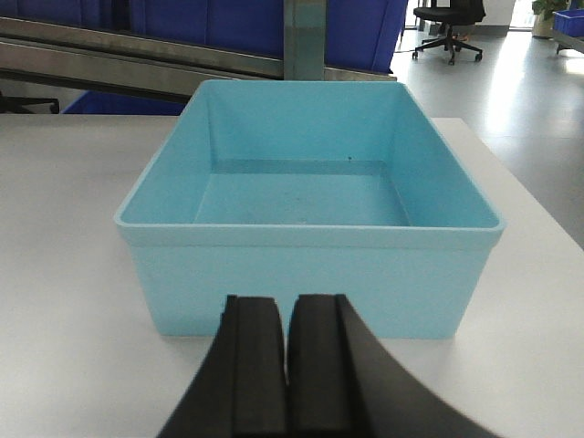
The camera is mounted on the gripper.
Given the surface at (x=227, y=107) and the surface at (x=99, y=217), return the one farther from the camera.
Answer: The surface at (x=227, y=107)
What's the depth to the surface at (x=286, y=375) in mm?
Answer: 85mm
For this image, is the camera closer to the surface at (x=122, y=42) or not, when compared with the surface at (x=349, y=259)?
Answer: No
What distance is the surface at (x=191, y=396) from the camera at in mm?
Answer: 76mm
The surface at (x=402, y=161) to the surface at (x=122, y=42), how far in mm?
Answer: 497mm
